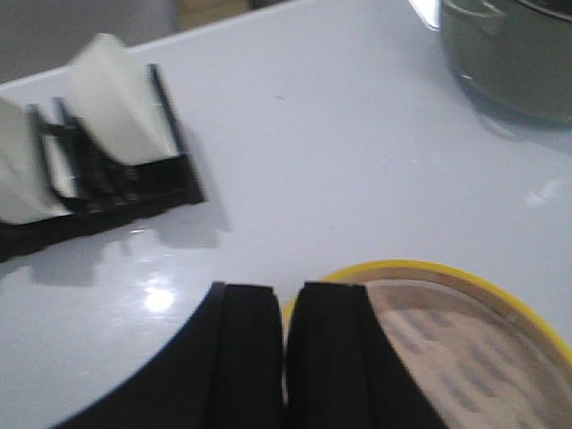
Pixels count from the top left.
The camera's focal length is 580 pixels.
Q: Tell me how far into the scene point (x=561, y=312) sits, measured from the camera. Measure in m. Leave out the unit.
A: 0.507
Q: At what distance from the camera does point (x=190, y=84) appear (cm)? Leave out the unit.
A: 65.4
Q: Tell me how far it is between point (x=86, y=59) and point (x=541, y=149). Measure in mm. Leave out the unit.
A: 445
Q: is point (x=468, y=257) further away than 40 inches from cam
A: No
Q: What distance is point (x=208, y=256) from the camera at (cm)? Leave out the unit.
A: 54.8
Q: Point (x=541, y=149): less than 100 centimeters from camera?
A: Yes
